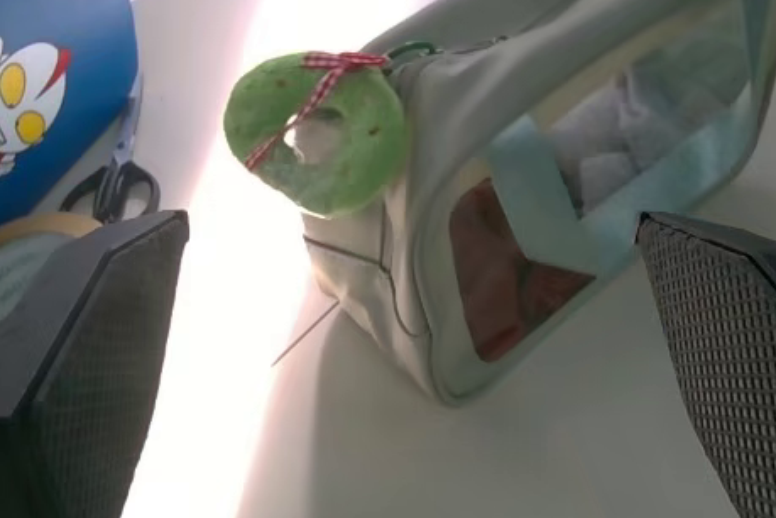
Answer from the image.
Q1. Looking at the green plush keychain, how wide is it? (in meters) Digits only.
A1. 0.062

Q2. How far off is the green plush keychain from whoever took this picture? (in meters) Digits only.
A2. 0.232

